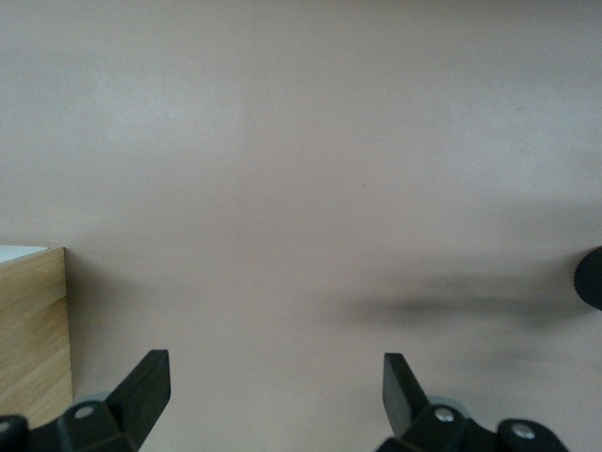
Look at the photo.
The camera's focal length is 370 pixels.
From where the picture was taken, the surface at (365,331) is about 54.4 centimeters away.
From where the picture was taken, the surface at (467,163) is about 50.0 centimeters away.
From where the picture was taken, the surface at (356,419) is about 56.9 centimeters away.
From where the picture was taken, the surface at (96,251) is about 52.5 centimeters away.
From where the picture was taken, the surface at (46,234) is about 52.2 centimeters away.
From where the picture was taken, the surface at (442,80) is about 48.1 centimeters away.
